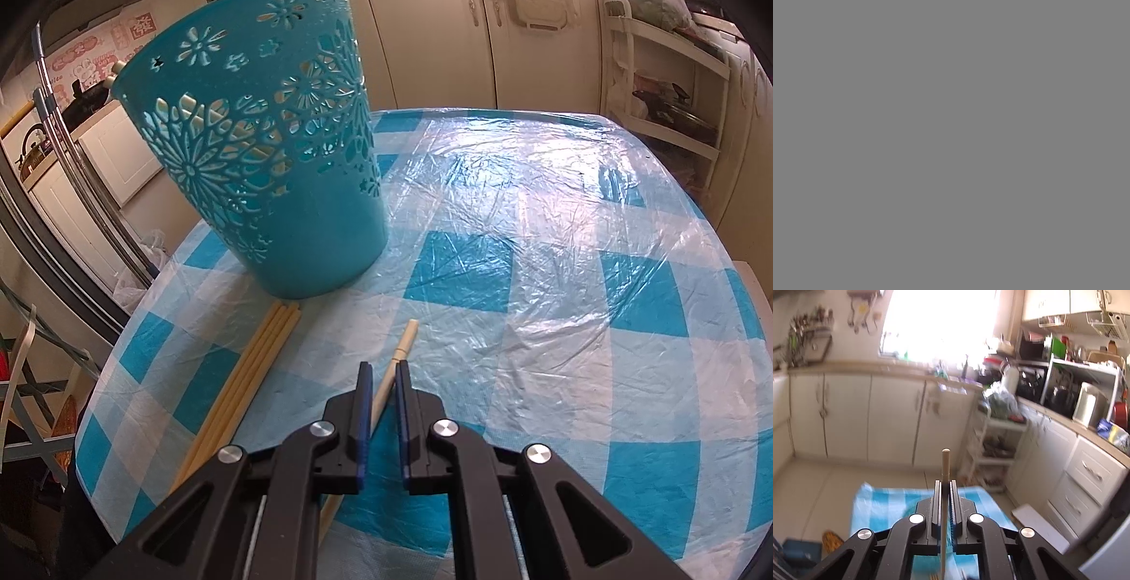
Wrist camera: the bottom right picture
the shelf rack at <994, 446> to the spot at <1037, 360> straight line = 0.939 m
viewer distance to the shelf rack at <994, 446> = 1.179 m
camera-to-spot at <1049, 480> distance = 0.884 m
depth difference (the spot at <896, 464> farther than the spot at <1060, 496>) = 0.503 m
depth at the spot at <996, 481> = 1.285 m
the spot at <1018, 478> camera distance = 1.183 m
